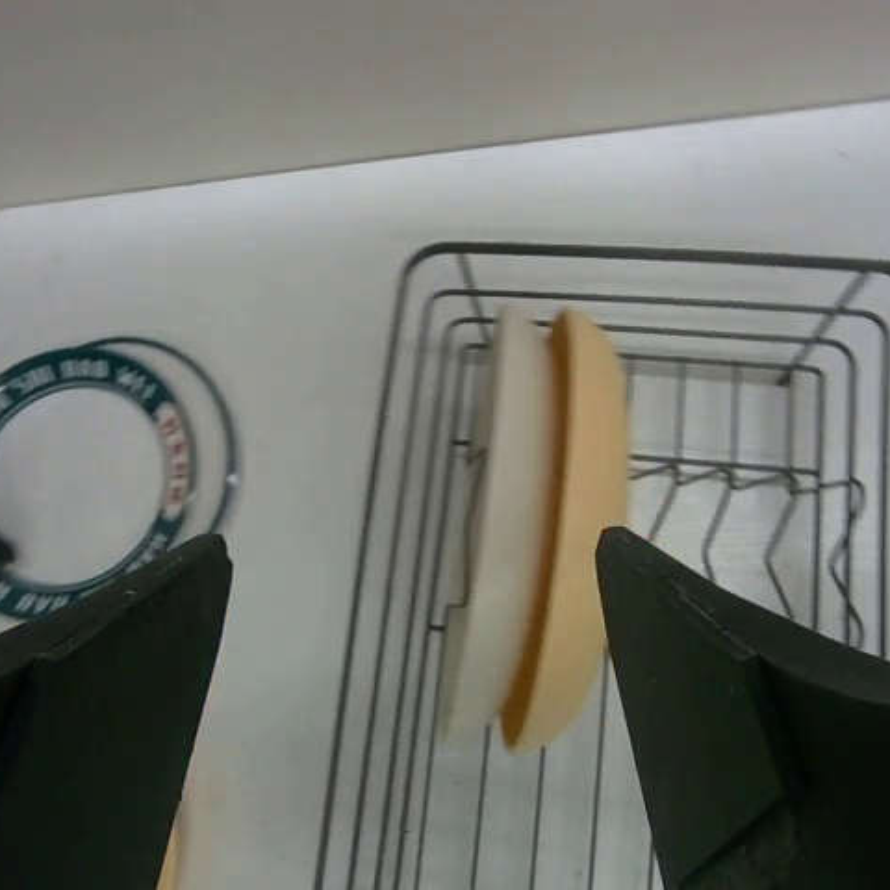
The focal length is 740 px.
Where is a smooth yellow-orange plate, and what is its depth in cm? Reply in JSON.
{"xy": [568, 638], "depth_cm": 25.1}
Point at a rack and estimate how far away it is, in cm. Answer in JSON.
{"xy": [787, 455], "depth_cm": 42.5}
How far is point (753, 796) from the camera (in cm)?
7.5
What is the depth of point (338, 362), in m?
0.482
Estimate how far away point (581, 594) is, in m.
0.246
